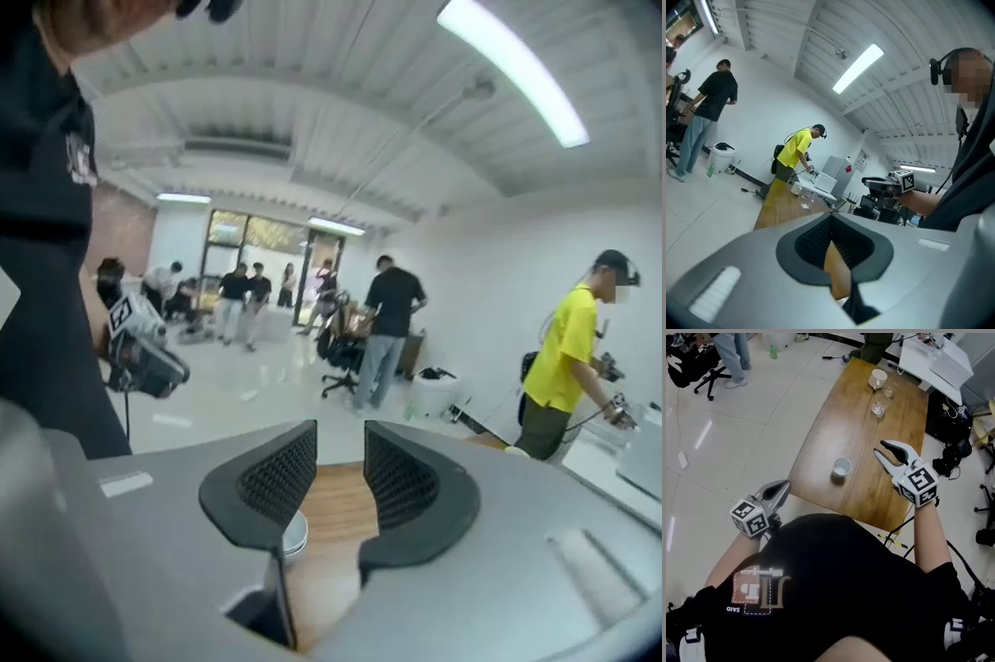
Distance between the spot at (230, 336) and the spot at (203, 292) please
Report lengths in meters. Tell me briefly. Best guess: 2.19 m.
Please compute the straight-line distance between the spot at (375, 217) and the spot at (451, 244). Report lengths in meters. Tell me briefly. Roughly 2.23 m in a straight line.
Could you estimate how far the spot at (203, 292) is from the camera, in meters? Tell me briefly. I'd estimate 4.41 m.
